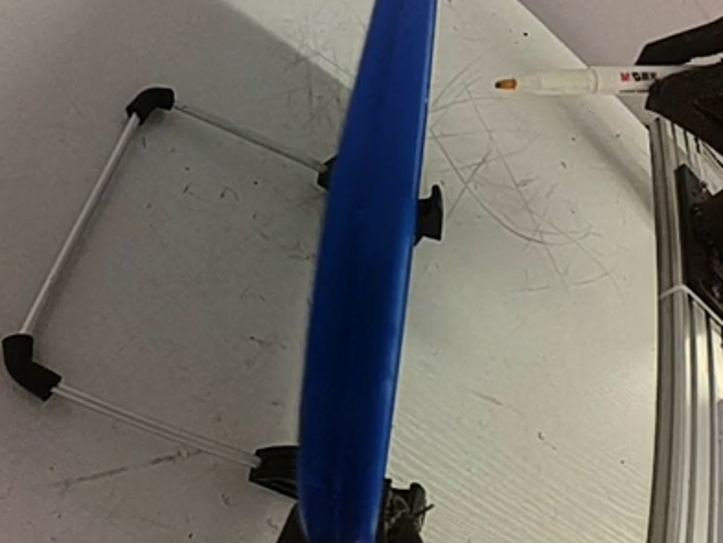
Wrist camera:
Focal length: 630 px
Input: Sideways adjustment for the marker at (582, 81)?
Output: 7.9 cm right
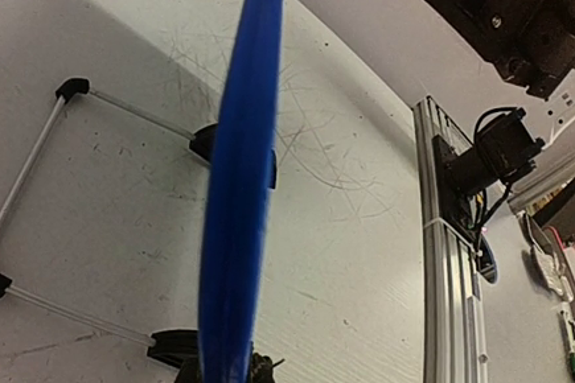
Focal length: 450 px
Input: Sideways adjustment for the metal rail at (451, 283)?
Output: 24.6 cm right
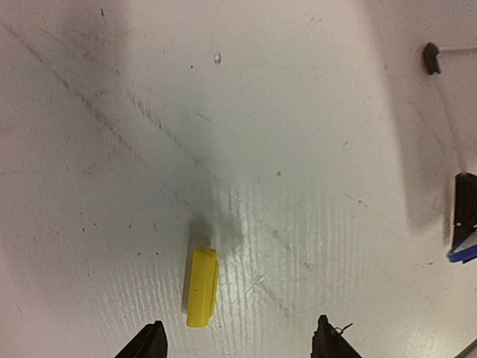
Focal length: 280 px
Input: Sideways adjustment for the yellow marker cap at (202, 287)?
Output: 2.0 cm left
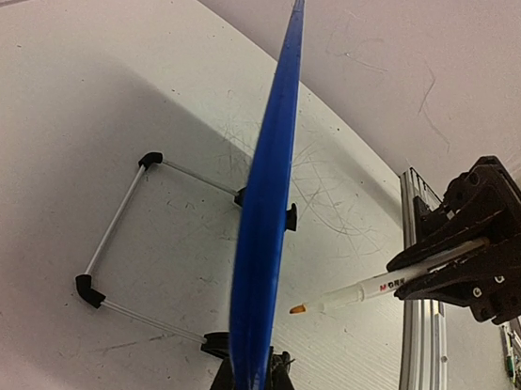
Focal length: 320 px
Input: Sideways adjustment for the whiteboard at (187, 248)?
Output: 5.9 cm left
